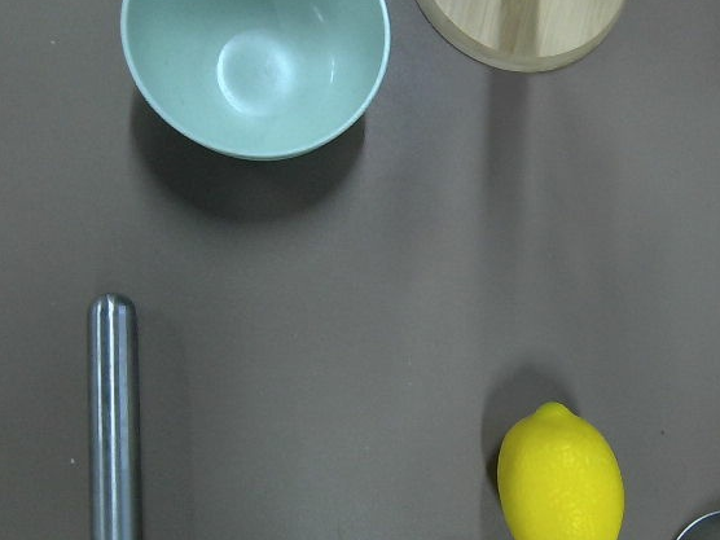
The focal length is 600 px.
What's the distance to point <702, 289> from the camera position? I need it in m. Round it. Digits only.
0.38

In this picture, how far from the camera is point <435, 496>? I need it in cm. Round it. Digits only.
35

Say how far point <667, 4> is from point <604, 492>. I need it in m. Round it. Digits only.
0.32

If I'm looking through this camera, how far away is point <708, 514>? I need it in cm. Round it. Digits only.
37

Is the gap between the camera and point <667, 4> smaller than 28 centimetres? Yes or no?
No

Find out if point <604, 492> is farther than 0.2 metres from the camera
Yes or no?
Yes

